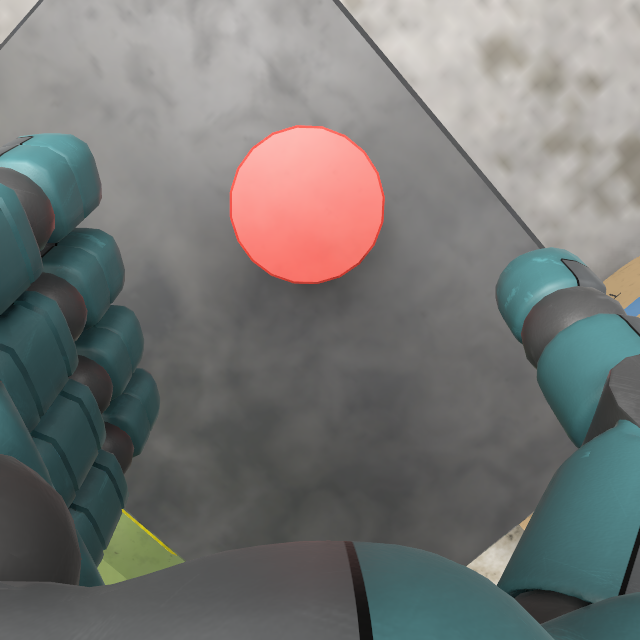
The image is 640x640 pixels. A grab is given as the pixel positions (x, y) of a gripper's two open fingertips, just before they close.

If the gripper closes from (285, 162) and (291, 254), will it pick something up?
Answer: No

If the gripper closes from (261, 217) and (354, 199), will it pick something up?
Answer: No

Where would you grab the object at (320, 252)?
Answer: [[229, 243], [388, 170]]

